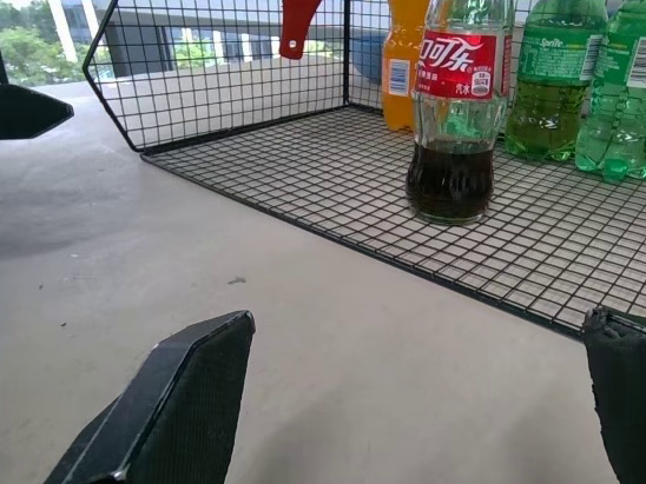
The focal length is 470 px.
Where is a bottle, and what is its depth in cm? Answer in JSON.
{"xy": [454, 118], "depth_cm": 27.0}
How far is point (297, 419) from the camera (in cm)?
15.9
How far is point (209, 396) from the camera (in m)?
0.078
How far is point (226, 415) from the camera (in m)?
0.085
